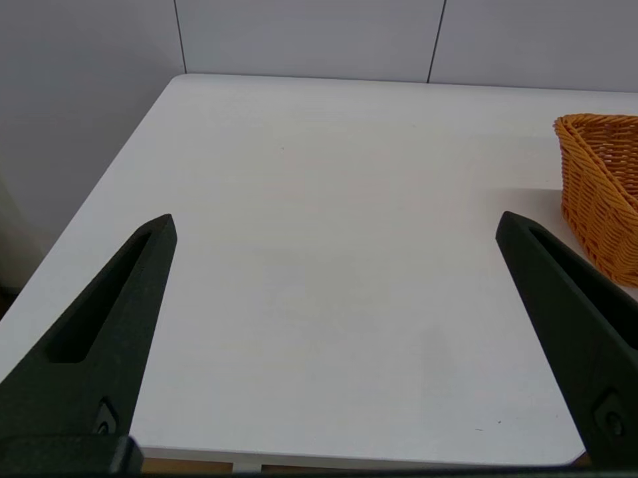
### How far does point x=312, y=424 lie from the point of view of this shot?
28.5 centimetres

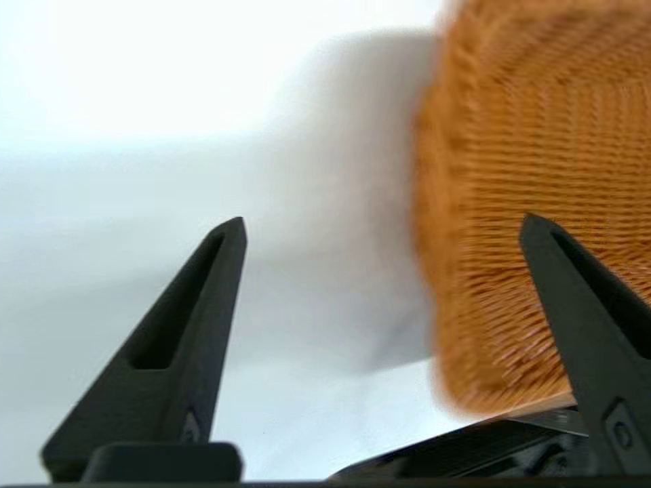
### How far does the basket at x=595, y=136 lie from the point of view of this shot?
27.3 centimetres

